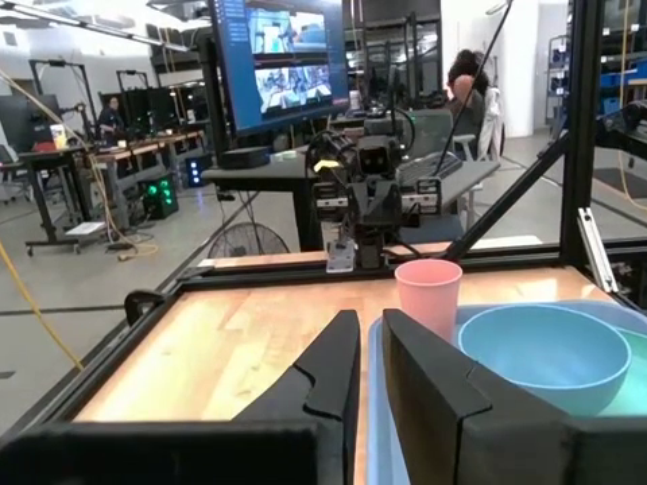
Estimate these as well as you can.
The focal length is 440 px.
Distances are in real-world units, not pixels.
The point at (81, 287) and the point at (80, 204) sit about 1.58 metres from each other.
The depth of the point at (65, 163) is 4.26 metres.
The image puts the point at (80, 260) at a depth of 4.00 metres.
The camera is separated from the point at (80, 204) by 4.58 metres.
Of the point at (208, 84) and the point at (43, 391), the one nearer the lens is the point at (208, 84).
